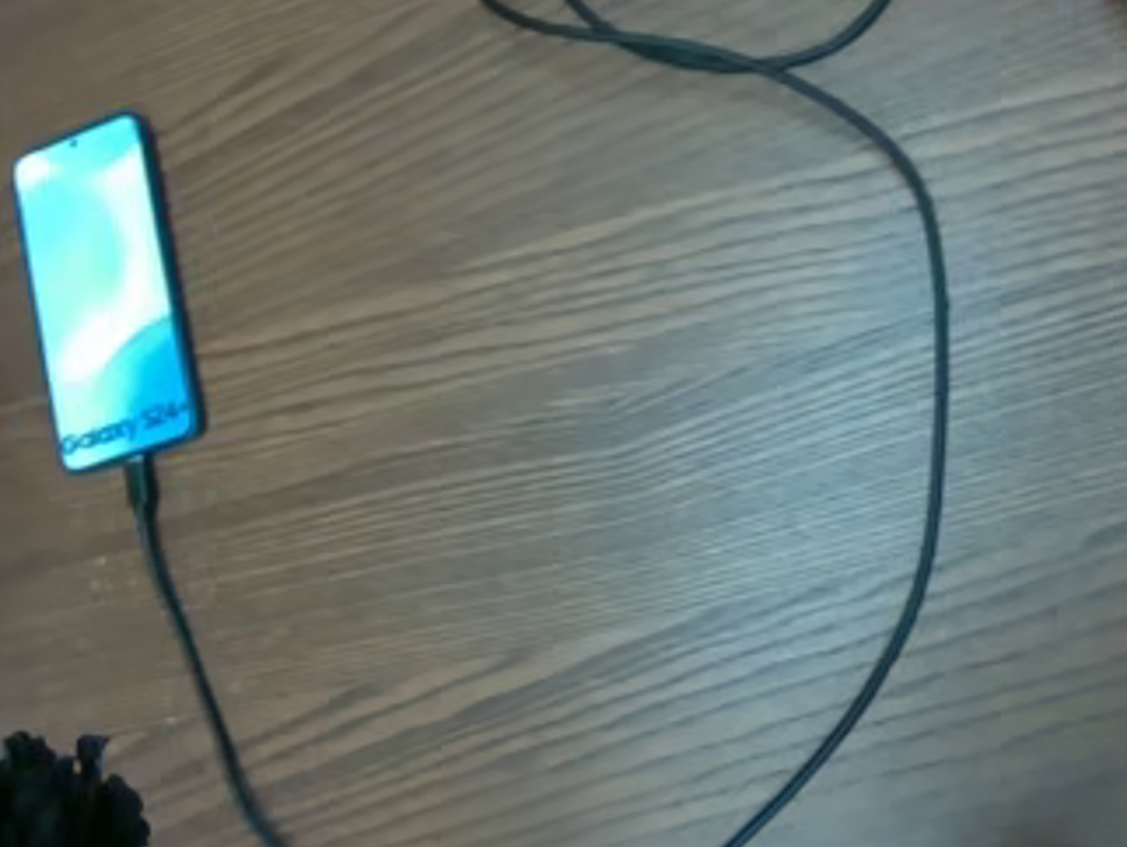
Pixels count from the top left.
true length of the phone at x=85, y=180 - 16 cm
camera depth of the phone at x=85, y=180 - 53 cm
